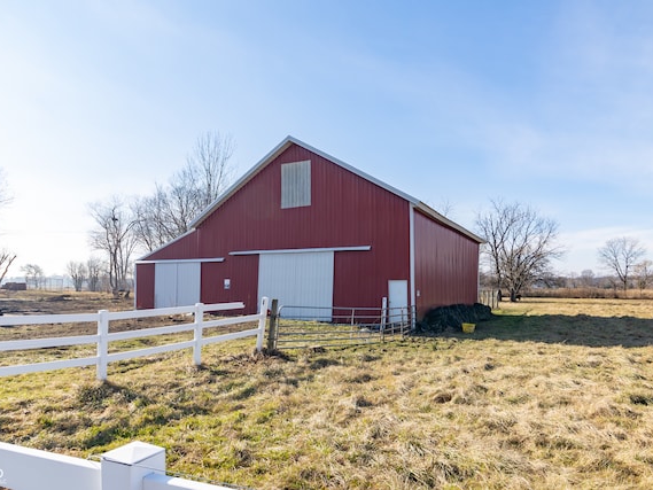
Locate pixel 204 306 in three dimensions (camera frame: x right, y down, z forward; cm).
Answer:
(-214, 110, 779)

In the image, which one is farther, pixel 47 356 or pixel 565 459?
pixel 47 356

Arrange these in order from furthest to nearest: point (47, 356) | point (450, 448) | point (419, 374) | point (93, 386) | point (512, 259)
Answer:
point (512, 259) → point (47, 356) → point (419, 374) → point (93, 386) → point (450, 448)

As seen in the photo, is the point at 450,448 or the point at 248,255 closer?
the point at 450,448

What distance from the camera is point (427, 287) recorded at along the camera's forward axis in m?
16.0

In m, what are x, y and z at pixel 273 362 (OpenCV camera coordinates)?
(-0.96, 2.13, 7.98)

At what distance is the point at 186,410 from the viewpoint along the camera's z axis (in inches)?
208

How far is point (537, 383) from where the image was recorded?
6607mm

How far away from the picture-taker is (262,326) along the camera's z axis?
8.64m

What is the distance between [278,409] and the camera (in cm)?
533

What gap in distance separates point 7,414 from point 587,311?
1064 inches

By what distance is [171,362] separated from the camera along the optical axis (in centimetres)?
802

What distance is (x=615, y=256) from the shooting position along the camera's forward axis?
65.8 metres

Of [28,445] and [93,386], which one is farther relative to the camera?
[93,386]

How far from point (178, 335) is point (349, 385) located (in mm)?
7792

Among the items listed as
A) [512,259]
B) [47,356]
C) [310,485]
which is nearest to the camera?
[310,485]

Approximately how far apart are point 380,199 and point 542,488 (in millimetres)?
12241

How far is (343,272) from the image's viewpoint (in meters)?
15.6

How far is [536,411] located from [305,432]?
285 cm

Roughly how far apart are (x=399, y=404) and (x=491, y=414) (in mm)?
1120

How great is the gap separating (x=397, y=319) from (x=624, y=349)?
21.0 feet

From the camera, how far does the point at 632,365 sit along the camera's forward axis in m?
8.18

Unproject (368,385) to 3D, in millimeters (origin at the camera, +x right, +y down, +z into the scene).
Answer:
(648, 2129, 6633)
